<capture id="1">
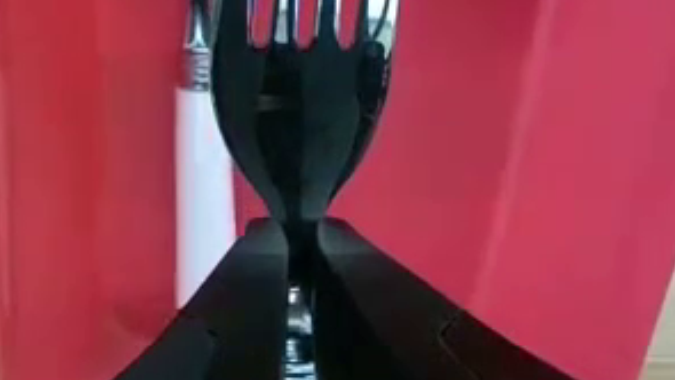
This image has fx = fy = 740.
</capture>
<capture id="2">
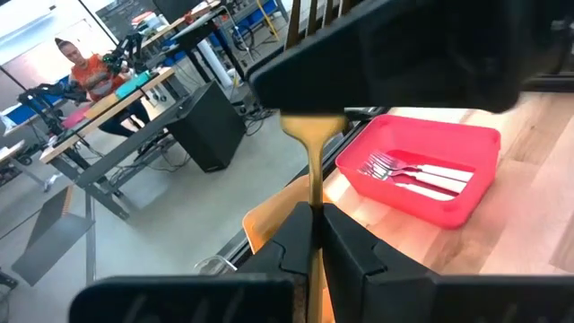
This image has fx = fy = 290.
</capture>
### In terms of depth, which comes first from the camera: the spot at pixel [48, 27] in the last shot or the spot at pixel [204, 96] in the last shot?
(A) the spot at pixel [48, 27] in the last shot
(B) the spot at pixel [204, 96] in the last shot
B

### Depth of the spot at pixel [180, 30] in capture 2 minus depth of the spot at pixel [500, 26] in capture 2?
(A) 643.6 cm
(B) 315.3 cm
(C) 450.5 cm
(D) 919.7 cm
B

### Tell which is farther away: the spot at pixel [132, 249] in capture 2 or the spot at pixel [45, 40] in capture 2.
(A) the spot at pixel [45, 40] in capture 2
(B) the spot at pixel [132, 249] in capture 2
A

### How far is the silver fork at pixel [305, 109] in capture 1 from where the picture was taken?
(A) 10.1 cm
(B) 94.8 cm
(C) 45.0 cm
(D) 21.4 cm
A

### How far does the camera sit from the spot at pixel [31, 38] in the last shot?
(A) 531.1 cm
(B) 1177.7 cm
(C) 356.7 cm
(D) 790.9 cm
C

